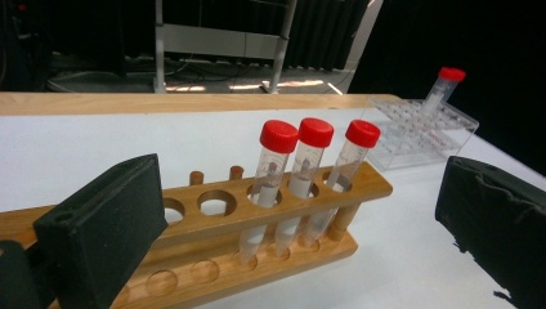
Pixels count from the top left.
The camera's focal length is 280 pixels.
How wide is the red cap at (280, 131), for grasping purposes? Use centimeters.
Approximately 2.0 cm
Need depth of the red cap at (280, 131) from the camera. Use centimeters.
Approximately 15.2 cm
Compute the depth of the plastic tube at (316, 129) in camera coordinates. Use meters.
Approximately 0.162 m
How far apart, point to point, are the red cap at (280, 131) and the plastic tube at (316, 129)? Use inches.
Approximately 0.9 in
